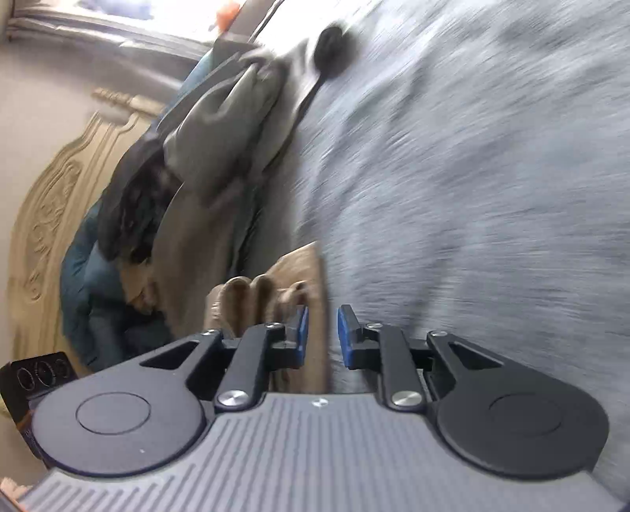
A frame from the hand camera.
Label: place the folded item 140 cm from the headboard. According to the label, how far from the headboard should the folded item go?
140 cm
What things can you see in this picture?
A bed with a carved headboard, rumpled fabric, a folded tan item and a gripper.
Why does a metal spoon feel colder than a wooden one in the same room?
Metal conducts heat away from your hand faster than wood does.
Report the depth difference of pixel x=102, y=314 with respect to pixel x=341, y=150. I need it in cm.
45.7 cm
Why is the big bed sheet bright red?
It isn't red; it's greyish blue.
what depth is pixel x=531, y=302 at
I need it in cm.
9.3 cm
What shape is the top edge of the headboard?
The top edge of the headboard is curved like an arch.
